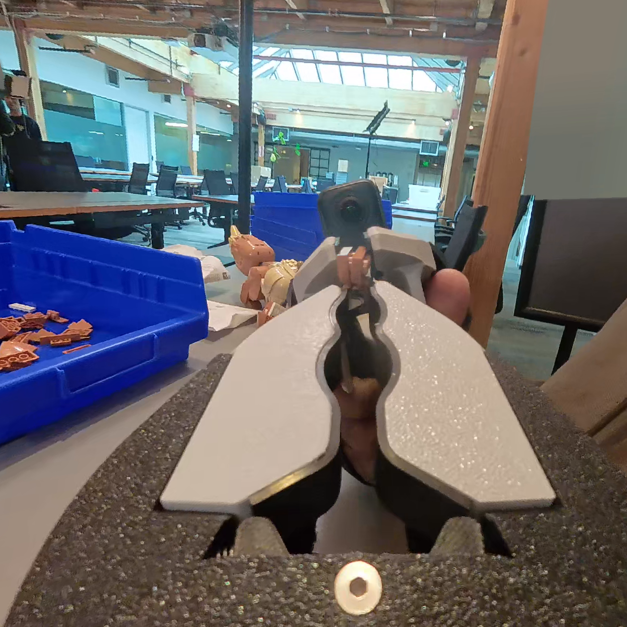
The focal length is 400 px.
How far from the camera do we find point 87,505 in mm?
68

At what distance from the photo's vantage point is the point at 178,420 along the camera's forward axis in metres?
0.082

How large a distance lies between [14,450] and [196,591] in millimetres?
296

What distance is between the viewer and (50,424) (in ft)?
1.023

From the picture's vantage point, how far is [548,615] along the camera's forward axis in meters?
0.043

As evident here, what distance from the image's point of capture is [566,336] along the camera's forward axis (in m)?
0.798

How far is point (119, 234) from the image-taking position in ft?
9.634

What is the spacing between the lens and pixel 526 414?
73 mm

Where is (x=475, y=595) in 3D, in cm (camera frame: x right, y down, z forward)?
(2.0, 3.5, 4.6)

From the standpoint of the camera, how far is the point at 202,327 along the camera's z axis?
15.78 inches

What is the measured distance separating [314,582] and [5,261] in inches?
23.37

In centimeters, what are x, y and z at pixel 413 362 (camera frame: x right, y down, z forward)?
(2.4, 1.2, 8.9)

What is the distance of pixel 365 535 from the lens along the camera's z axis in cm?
22.0

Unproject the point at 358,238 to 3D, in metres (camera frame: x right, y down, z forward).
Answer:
(0.035, -0.053, 0.280)
